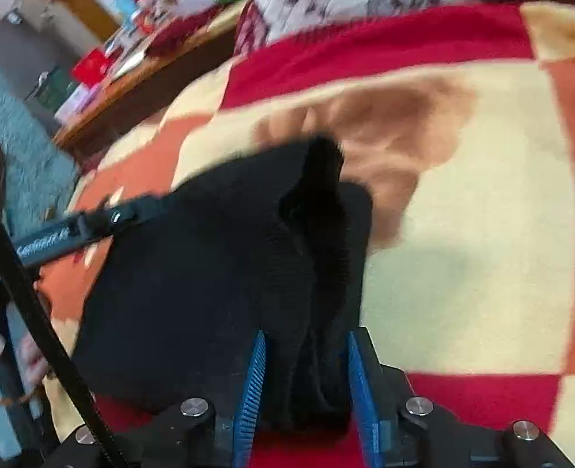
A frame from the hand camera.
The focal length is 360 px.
Tell me how far it is between the spot at pixel (330, 435) and the spot at pixel (374, 387). Use centimeters.
7.7 centimeters.
Please estimate how far the spot at pixel (45, 260) lies from the spot at pixel (110, 21). Use centimeters.
287.1 centimeters.
nearer the camera? the spot at pixel (330, 435) or the spot at pixel (180, 325)
The spot at pixel (330, 435).
Check whether the spot at pixel (387, 299) lies at a greater depth than the spot at pixel (63, 180).
No.
Which one is farther, camera-wise: the spot at pixel (45, 260) or the spot at pixel (374, 387)?
The spot at pixel (45, 260).
What distance separates the spot at pixel (110, 21) from the camera (centimeters)?
214.6 centimeters.
